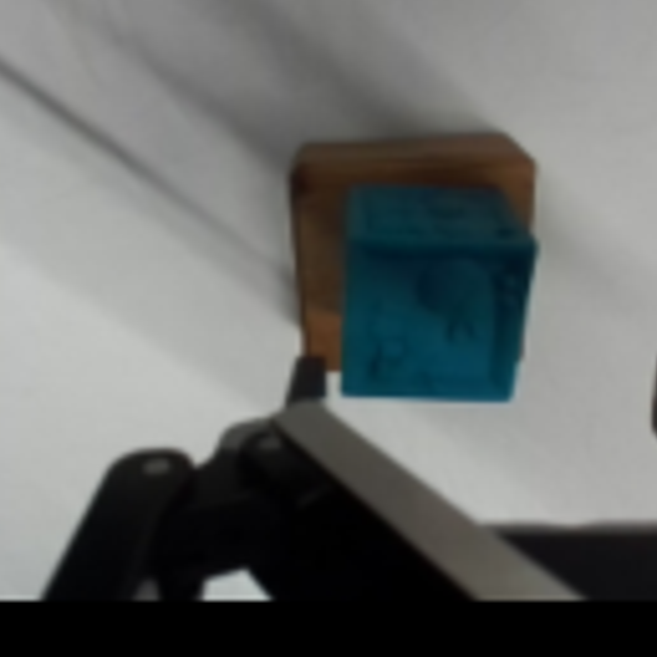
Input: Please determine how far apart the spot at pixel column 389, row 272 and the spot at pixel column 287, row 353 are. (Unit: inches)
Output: Approx. 4.9 in
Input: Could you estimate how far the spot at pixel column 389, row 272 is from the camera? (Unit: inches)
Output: Approx. 7.0 in
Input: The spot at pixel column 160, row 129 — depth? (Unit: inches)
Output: Approx. 9.7 in
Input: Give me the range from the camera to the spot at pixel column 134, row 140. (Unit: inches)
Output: Approx. 9.8 in
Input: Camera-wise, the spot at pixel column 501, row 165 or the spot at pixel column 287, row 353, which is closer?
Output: The spot at pixel column 501, row 165
